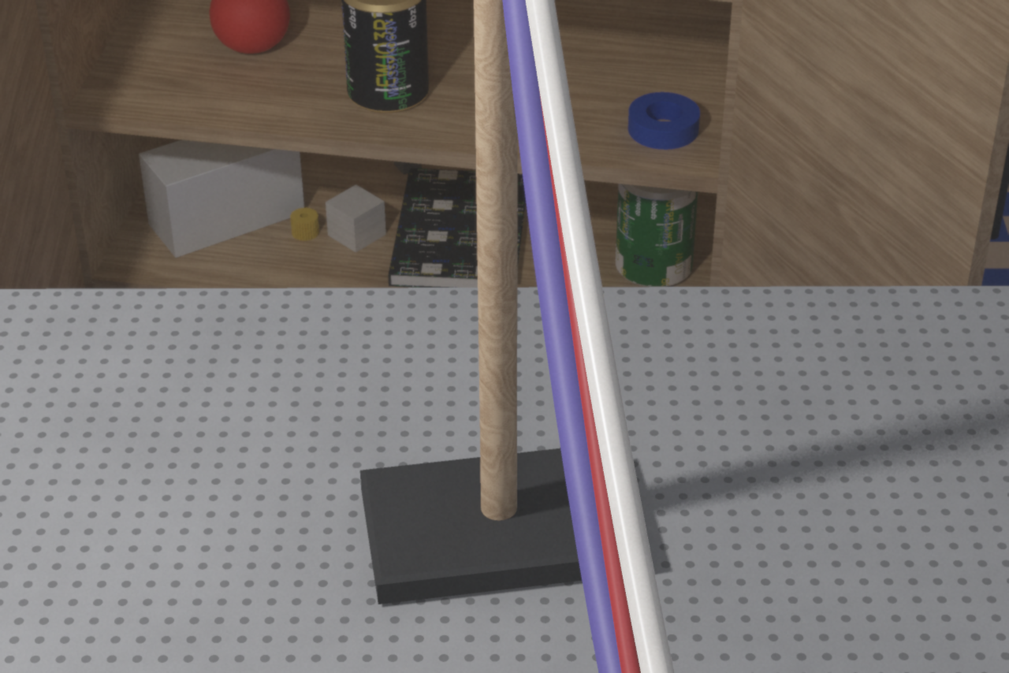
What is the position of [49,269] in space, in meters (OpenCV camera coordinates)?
(-0.398, -0.059, 1.766)

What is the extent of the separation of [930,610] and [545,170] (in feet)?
0.968

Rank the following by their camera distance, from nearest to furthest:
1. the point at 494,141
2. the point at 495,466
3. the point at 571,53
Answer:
the point at 494,141 → the point at 495,466 → the point at 571,53

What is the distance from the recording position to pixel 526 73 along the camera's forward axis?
59.9cm

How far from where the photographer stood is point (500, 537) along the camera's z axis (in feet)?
2.631

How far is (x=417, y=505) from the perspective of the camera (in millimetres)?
816

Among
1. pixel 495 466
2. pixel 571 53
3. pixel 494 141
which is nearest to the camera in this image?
pixel 494 141

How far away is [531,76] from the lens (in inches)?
23.56

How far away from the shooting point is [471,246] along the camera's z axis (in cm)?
194.0

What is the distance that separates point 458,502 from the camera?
2.682 ft

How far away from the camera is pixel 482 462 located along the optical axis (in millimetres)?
794

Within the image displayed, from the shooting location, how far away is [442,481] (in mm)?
827

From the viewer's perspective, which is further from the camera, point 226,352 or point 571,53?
point 571,53

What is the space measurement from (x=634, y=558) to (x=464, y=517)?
12.21 inches

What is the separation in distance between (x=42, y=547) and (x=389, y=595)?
146 millimetres

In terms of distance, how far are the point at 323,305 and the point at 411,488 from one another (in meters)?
0.147

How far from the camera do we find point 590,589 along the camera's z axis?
559 millimetres

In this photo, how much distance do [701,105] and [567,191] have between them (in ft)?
4.219

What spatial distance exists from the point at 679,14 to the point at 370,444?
1.144m

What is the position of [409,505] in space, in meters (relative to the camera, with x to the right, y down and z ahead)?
(-0.038, 0.068, 0.816)

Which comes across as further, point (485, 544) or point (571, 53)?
point (571, 53)

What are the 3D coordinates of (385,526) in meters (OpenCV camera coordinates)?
(-0.047, 0.076, 0.807)

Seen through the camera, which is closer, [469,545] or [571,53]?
[469,545]
